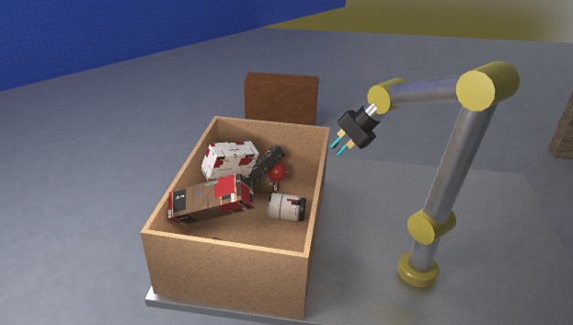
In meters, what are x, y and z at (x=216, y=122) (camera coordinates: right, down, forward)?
(-0.244, -0.136, 1.494)

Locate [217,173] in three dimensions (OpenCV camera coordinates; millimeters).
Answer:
(-201, 32, 1241)

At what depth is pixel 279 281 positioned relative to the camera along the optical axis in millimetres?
1024

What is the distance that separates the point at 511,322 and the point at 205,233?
85.7cm

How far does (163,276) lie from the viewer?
108.9 cm

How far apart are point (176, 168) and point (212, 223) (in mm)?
1622

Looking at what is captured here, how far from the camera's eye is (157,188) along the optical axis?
2.708 m

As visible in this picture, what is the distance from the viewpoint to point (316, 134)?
1469 mm

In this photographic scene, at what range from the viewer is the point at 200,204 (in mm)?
1085

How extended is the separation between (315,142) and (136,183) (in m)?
1.656

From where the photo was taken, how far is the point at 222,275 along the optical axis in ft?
3.439

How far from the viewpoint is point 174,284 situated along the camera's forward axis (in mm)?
1099

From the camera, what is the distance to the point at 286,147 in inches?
59.68

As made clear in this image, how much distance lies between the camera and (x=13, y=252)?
7.251 feet

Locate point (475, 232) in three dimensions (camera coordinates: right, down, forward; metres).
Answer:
(0.581, 0.217, 1.381)

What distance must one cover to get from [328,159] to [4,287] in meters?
1.676
